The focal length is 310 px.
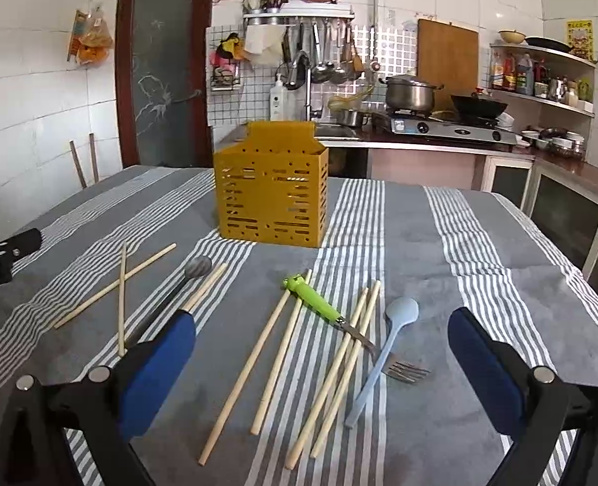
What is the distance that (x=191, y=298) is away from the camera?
327mm

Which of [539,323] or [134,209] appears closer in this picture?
[539,323]

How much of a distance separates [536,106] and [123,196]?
8.028 ft

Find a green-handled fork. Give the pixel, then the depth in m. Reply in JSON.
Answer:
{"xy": [319, 299], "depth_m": 0.313}

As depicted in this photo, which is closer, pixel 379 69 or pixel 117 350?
pixel 117 350

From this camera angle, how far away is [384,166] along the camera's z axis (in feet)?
4.03

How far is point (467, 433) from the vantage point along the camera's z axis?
0.17 metres

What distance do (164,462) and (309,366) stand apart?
14.7cm

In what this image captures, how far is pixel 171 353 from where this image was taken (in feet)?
0.29

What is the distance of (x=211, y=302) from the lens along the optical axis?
327mm

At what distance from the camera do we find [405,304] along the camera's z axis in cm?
31.4

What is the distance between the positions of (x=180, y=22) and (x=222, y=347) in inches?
72.80

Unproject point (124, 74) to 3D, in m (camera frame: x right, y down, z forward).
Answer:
(-1.108, -1.012, 1.469)

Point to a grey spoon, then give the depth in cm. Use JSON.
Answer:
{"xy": [189, 277], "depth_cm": 36.0}

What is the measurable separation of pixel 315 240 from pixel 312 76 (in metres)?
1.31

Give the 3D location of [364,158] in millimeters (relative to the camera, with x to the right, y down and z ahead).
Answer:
(269, -348, 1224)

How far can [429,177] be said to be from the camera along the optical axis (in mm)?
1280

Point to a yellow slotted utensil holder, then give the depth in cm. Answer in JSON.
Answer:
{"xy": [272, 197], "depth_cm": 41.1}

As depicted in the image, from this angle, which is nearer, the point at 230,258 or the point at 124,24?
the point at 230,258

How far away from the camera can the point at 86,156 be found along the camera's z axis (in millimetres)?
1585

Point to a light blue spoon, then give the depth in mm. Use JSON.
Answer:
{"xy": [387, 352], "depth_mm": 256}
